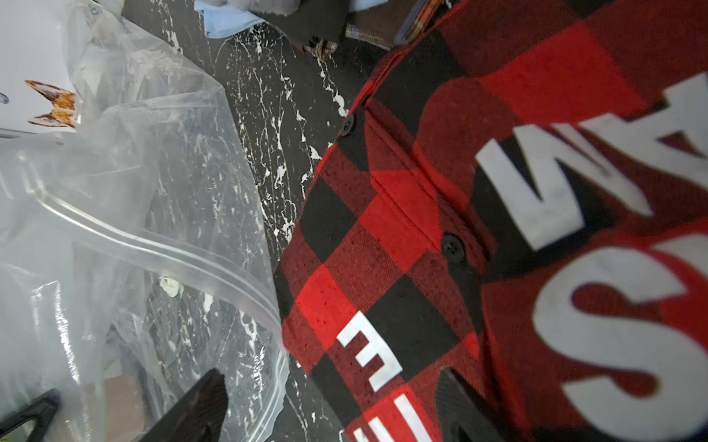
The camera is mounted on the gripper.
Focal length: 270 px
In this picture, how far from the camera is the spot at column 450, row 255 (millimeters)?
Answer: 116 millimetres
Need to know if the spot at column 426, row 163 is further from the camera than the spot at column 258, row 351. Write 1 for yes and 0 for no.
Answer: 0
what is distance between the spot at column 290, row 162 and the spot at column 426, row 163
Give it in millimeters.
Answer: 140 millimetres
Estimate the camera's range to the spot at column 379, row 409. Give it in millimeters.
Answer: 149 millimetres
